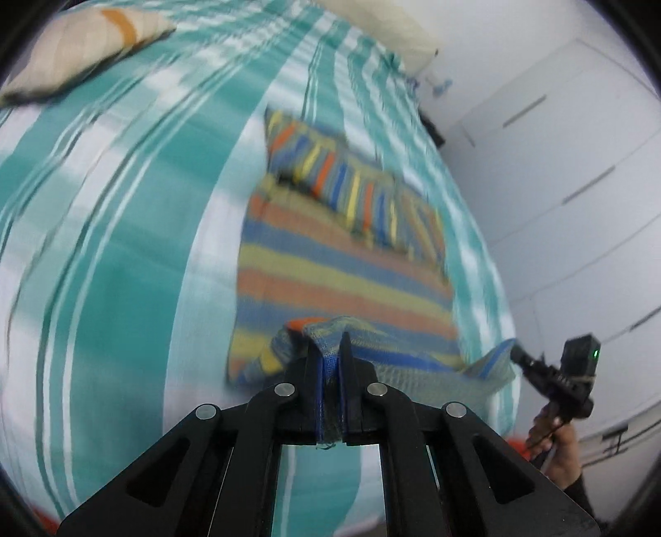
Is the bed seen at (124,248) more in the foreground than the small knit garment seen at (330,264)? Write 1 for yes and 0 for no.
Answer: 1
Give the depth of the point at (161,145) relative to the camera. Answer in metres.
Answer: approx. 0.199 m
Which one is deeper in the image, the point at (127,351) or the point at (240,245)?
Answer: the point at (240,245)
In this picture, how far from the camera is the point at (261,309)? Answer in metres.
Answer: approx. 0.209 m
